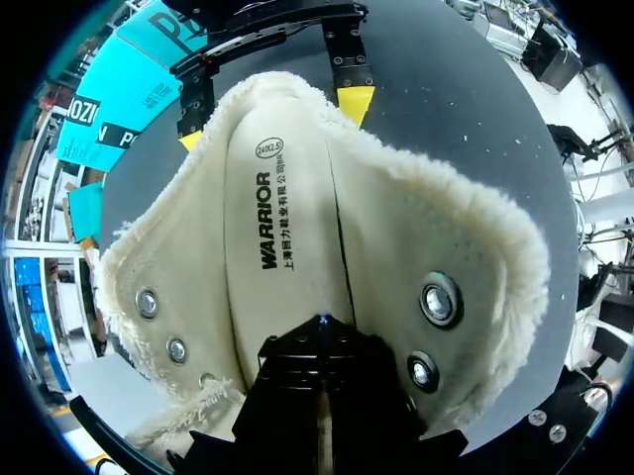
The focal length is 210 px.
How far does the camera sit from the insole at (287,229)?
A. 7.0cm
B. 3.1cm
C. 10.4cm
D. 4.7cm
C. 10.4cm
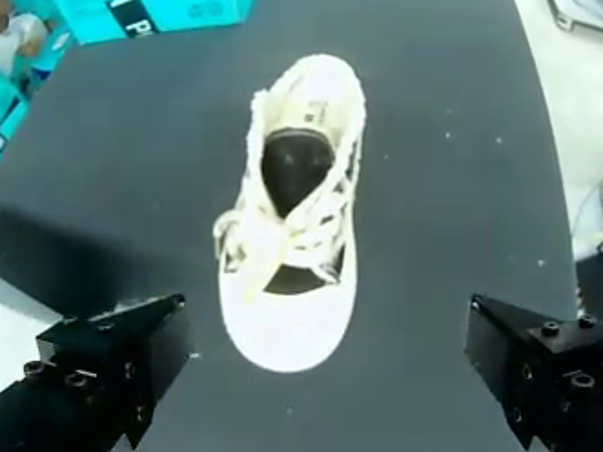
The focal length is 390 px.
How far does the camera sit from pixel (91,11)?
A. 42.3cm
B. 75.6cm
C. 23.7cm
A. 42.3cm
